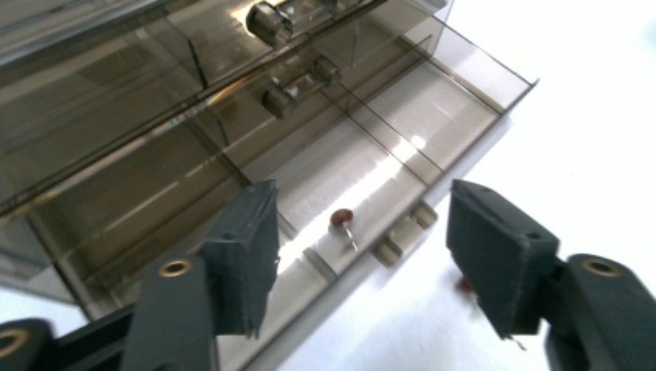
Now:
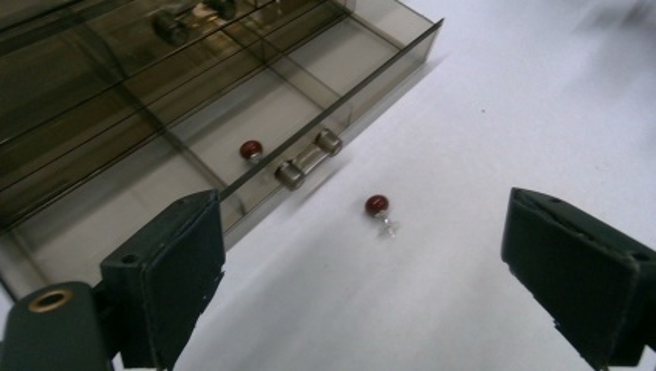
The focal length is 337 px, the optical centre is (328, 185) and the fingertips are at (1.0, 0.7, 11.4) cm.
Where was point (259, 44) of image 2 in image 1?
[346, 98]
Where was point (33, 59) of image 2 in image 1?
[156, 143]
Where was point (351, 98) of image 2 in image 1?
[450, 169]
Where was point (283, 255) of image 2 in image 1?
[376, 333]
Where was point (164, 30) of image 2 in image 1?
[274, 104]
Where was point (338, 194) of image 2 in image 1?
[427, 265]
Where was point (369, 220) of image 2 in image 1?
[460, 296]
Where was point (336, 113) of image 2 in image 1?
[434, 186]
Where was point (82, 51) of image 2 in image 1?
[197, 129]
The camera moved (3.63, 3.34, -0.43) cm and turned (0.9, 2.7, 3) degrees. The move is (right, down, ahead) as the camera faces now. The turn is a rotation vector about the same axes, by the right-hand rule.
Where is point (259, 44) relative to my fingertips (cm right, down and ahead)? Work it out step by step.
Same point in image 1: (346, 98)
Lens distortion: small
With the camera's turn undone = (346, 98) rotated by (-0.9, -2.7, -3) degrees = (326, 103)
Shift in x = 326 − 259 = 67 px
Pixels from centre = 326 − 328 = -2 px
Depth = (focal length × move right − pixels from centre × move ahead) ÷ shift = (337 × 3.63 − (-2) × (-0.43)) ÷ 67 = (1223.31 − 0.86) ÷ 67 = 1222.45 ÷ 67 = 18.2 cm
Right of the camera = (x − centre x) × depth ÷ focal length = (259 − 328) × 18.2 ÷ 337 = -3.7 cm
Down from the camera = (y − centre y) × depth ÷ focal length = (44 − 185) × 18.2 ÷ 337 = -7.6 cm
Offset = (right, down, depth) − fingertips = (-3.7, -7.6, 18.2) − (1.0, 0.7, 11.4) = (-4.7, -8.3, 6.8) cm
Between the fingers? no
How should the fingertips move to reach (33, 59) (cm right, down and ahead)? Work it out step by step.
Same point in image 1: (156, 143)
Lens distortion: small
With the camera's turn undone = (156, 143) rotated by (-0.9, -2.7, -3) degrees = (134, 157)
Shift in x = 134 − 33 = 101 px
Pixels from centre = 134 − 328 = -194 px
Depth = (focal length × move right − pixels from centre × move ahead) ÷ shift = (337 × 3.63 − (-194) × (-0.43)) ÷ 101 = (1223.31 − 83.42) ÷ 101 = 1139.89 ÷ 101 = 11.3 cm
Right of the camera = (x − centre x) × depth ÷ focal length = (33 − 328) × 11.3 ÷ 337 = -9.9 cm
Down from the camera = (y − centre y) × depth ÷ focal length = (59 − 185) × 11.3 ÷ 337 = -4.2 cm
Offset = (right, down, depth) − fingertips = (-9.9, -4.2, 11.3) − (1.0, 0.7, 11.4) = (-10.9, -4.9, -0.1) cm
Between the fingers? no
